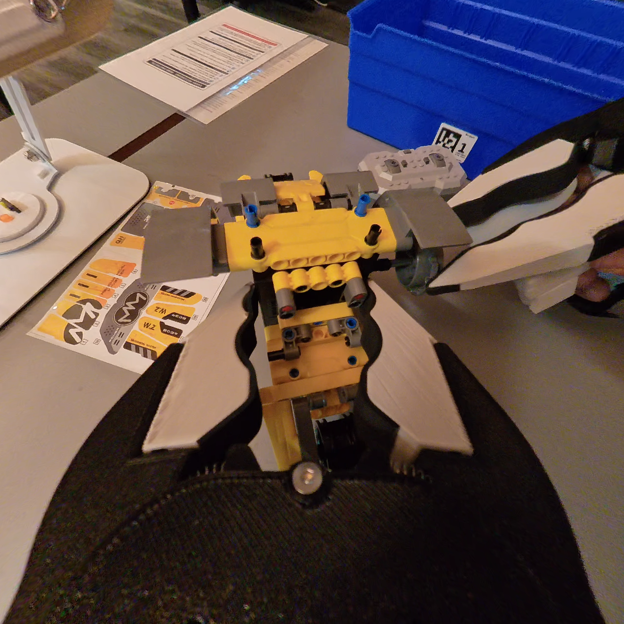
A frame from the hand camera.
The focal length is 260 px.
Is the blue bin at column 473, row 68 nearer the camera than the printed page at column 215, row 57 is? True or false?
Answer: True
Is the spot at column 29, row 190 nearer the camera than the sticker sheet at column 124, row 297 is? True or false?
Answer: False
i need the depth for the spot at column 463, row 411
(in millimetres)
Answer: 69 mm
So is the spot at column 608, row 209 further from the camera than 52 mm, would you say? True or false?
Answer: True
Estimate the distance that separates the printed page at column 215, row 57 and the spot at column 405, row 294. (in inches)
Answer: 18.7 in
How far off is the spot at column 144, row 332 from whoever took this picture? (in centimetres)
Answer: 21.7 cm
